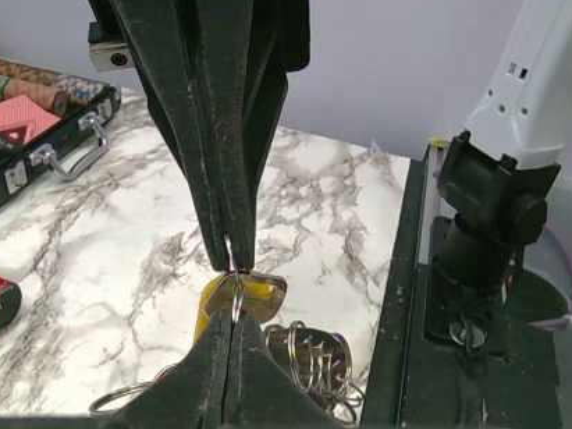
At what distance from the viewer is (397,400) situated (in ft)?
1.365

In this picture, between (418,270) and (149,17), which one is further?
(418,270)

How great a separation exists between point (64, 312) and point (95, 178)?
212 mm

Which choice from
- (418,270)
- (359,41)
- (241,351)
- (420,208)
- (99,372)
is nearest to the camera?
(241,351)

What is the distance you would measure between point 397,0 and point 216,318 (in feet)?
2.183

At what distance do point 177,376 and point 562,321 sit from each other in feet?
1.649

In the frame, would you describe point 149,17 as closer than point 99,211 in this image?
Yes

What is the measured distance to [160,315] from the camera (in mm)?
445

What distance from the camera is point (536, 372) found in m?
0.457

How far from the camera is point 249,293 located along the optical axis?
15.9cm

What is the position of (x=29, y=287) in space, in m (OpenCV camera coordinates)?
(-0.218, 0.062, 0.448)

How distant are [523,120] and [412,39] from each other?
354 millimetres

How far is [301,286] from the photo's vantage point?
50.5 cm

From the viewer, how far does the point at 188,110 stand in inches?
5.73

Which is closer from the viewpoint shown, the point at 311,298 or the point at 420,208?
the point at 311,298

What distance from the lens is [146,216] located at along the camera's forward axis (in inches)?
21.99

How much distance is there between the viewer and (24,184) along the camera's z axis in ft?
1.812

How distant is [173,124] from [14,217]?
17.57 inches

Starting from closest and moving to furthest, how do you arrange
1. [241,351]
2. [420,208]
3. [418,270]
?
[241,351] → [418,270] → [420,208]

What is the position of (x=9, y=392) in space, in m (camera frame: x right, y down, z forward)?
(-0.194, 0.124, 0.362)

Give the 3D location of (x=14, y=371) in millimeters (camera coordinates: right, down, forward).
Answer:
(-197, 114, 377)

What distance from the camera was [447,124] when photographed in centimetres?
78.5

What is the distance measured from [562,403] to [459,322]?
0.101 m
